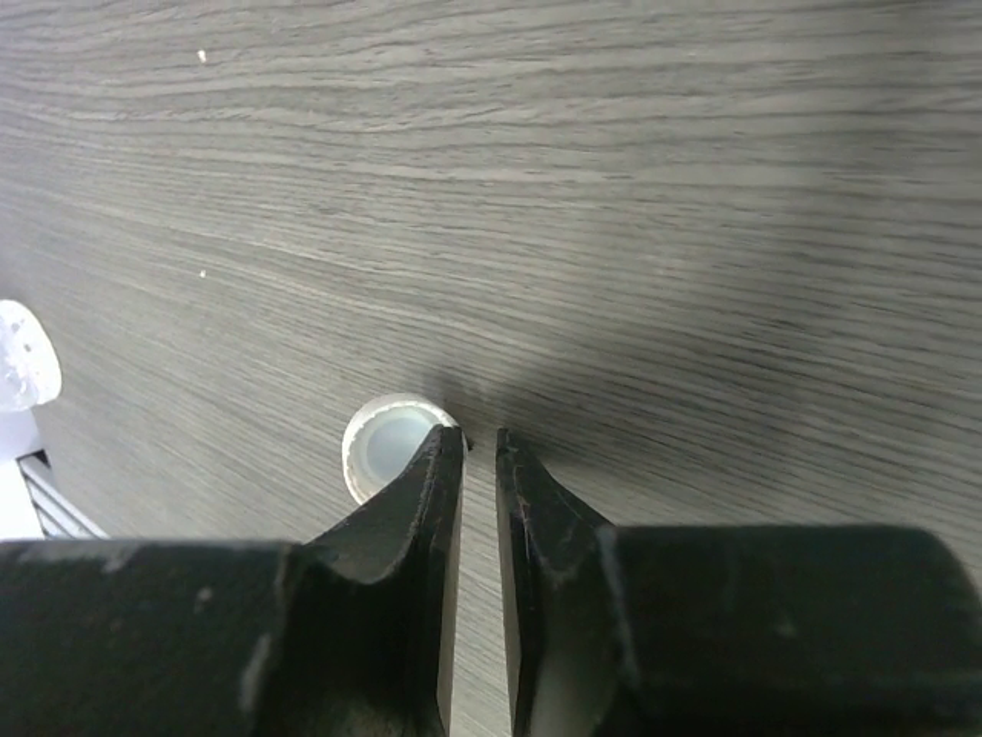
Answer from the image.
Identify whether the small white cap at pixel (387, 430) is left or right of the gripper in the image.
Left, I think.
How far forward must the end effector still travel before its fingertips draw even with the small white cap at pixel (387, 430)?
Roughly 1.5cm ahead of the tips.
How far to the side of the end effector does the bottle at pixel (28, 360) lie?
Something like 25.6cm left.
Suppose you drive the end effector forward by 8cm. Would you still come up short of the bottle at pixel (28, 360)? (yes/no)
Yes.
